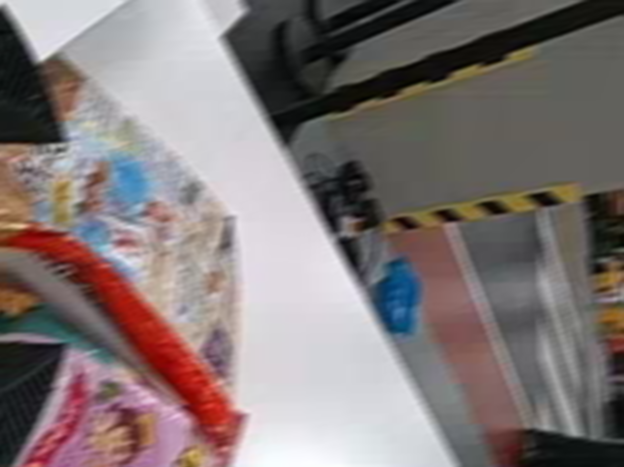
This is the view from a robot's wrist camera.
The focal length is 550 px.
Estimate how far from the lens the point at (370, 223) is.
2.37 m.
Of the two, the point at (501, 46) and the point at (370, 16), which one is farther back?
The point at (370, 16).
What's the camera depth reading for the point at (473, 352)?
3.67 m.
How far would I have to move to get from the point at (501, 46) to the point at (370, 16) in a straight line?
1.35 m.
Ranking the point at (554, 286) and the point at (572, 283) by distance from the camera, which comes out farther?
The point at (572, 283).
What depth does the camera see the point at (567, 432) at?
6.30 m.
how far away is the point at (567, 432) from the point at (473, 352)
3.44 m.
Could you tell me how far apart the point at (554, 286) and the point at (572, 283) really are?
1.71 m.
